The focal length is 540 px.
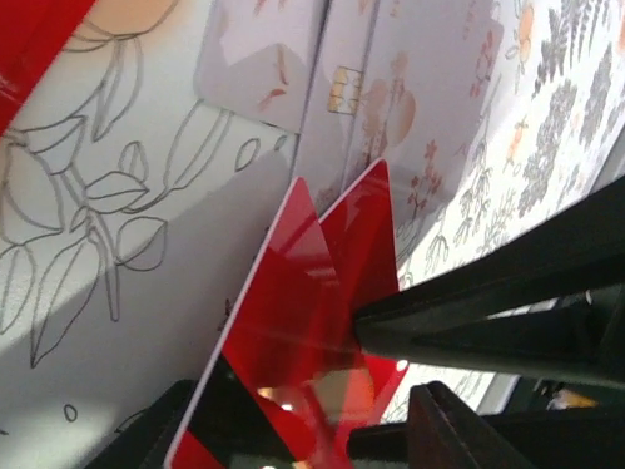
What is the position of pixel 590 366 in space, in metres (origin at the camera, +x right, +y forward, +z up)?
(0.070, 0.138, -0.033)

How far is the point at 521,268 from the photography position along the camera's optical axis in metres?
0.113

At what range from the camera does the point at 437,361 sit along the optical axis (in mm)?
140

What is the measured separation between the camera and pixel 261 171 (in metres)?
0.094

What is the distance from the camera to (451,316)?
0.407 feet

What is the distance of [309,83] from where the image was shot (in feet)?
0.321

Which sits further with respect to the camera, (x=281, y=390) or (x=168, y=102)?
(x=281, y=390)

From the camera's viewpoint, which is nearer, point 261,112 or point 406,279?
point 261,112

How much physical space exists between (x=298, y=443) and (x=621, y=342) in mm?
80

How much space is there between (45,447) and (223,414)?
0.085ft

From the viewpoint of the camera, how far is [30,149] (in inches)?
2.41

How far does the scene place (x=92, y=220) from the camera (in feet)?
0.232

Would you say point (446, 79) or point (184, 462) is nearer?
point (184, 462)

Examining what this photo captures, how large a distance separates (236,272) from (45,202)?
0.039 m

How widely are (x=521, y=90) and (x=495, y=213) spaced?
48 mm

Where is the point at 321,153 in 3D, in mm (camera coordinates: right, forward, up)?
(2, 107, 16)

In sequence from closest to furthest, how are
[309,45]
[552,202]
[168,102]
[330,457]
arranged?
1. [168,102]
2. [309,45]
3. [330,457]
4. [552,202]

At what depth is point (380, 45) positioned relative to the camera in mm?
112

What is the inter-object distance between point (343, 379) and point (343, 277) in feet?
0.084

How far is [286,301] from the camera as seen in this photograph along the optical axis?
10.0 centimetres

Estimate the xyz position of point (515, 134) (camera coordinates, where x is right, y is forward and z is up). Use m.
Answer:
(0.077, 0.207, 0.038)

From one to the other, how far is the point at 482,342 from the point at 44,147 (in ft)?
0.365

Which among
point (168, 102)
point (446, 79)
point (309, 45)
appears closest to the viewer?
point (168, 102)
